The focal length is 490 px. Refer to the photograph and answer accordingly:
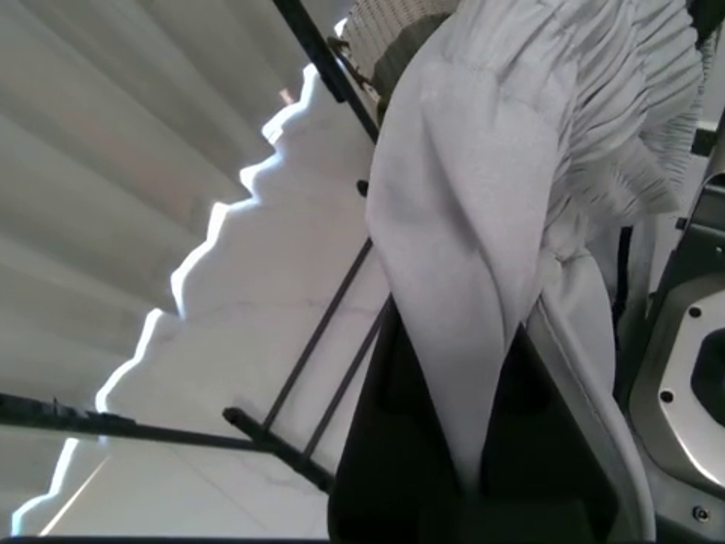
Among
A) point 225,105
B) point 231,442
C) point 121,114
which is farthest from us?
point 225,105

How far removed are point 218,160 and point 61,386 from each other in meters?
0.77

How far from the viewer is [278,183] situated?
158.3cm

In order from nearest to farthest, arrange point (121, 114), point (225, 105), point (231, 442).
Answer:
point (231, 442), point (121, 114), point (225, 105)

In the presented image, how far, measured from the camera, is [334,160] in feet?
5.02

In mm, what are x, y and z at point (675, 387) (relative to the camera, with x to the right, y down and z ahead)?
(199, 74, 296)

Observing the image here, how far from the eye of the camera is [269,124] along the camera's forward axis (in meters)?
1.63

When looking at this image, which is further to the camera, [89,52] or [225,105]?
[225,105]

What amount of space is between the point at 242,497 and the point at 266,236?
0.73 m

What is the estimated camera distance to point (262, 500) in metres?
1.19

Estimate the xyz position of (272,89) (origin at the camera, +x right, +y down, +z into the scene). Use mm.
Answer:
(-284, -582, 1591)

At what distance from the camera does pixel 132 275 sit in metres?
1.44

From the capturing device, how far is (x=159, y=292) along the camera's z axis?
59.79 inches

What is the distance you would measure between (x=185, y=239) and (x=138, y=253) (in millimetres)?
147

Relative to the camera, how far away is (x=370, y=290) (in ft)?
4.27

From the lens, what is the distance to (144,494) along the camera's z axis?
1.33 meters

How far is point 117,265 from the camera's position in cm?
139.9

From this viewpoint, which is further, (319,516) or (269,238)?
(269,238)

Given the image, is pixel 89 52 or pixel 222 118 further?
pixel 222 118

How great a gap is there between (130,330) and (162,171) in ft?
1.58

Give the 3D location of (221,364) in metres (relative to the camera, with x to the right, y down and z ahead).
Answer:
(-0.391, 0.259, 1.398)

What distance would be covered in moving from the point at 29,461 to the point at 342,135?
1277 mm

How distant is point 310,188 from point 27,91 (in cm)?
71.6
